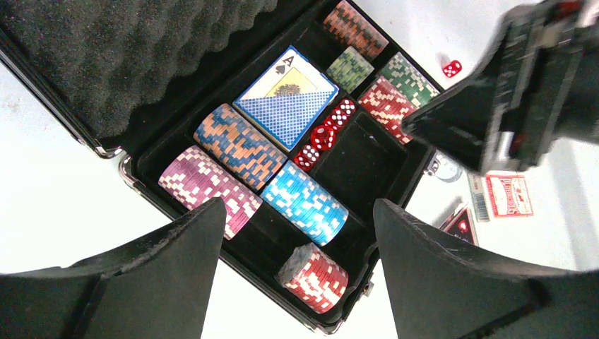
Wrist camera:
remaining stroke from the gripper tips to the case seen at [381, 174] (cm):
12.0
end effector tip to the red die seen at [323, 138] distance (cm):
14.3
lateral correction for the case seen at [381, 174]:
right
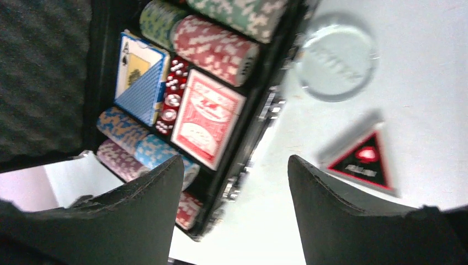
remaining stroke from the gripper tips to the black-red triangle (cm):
3.1
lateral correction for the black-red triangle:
right
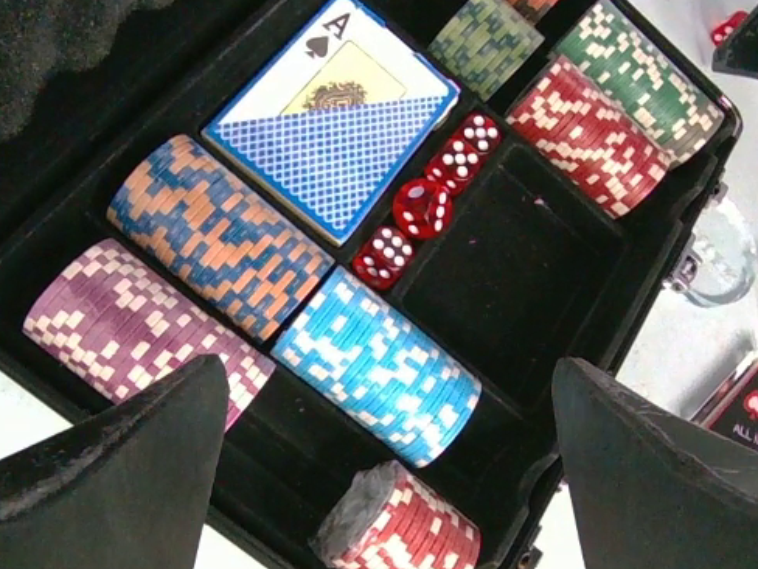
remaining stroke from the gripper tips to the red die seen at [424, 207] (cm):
11.3
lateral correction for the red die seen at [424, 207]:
right
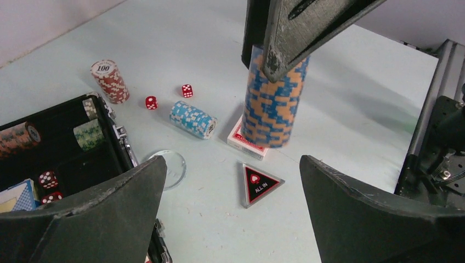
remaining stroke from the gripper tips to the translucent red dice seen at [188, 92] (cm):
24.6
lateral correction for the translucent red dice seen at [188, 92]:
left
